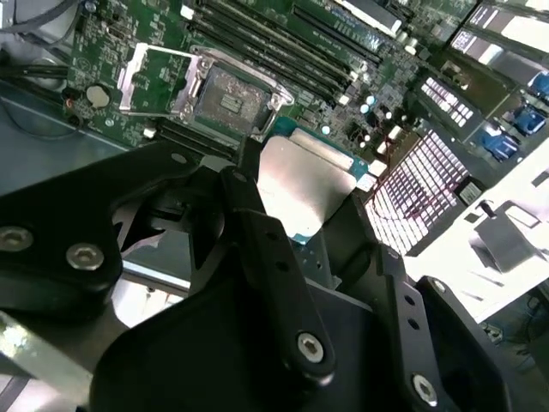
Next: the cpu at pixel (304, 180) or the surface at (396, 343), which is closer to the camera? surface at (396, 343)
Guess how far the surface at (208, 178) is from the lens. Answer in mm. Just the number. 116
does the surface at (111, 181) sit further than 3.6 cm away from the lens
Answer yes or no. Yes.
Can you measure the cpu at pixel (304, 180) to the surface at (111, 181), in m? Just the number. 0.08
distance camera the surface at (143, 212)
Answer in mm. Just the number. 102
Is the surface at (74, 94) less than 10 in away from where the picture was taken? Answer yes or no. No.
